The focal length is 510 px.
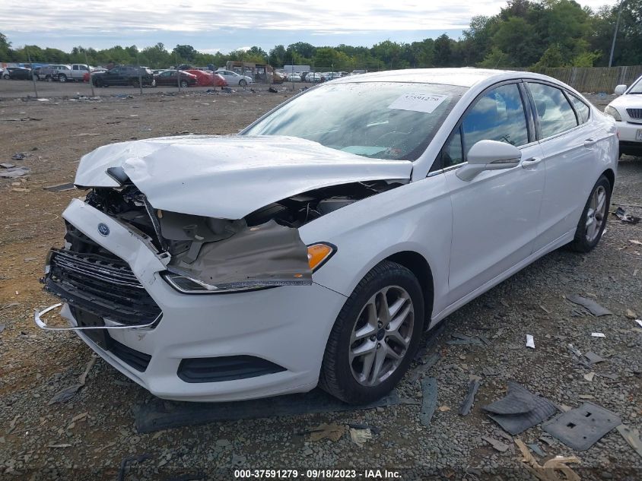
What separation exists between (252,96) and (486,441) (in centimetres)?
2701

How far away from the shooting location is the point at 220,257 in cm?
218

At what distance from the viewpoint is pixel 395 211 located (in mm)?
2662

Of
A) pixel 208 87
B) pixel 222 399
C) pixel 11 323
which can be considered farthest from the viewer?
pixel 208 87

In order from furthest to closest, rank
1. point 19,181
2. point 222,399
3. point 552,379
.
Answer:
point 19,181
point 552,379
point 222,399

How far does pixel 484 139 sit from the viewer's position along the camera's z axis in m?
3.43

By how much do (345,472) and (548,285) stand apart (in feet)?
9.15

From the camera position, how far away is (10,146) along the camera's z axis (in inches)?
408

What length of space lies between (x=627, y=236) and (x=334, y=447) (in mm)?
4654

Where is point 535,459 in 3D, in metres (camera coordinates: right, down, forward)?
(1.02, 1.04, 2.42)

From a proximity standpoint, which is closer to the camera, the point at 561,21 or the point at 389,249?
the point at 389,249

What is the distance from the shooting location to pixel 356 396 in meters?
2.64

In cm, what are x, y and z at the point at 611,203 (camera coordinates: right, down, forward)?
(396, -51, 693)

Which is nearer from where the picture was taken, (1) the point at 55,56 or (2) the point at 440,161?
(2) the point at 440,161

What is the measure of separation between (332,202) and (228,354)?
906mm

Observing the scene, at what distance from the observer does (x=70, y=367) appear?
311 centimetres

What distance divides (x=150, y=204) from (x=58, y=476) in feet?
4.27

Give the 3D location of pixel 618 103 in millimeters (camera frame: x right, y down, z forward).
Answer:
(5333, -2453, 9121)

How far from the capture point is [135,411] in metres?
2.70

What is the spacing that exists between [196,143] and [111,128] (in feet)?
36.7

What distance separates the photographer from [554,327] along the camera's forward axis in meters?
3.65

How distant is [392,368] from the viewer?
9.35 feet
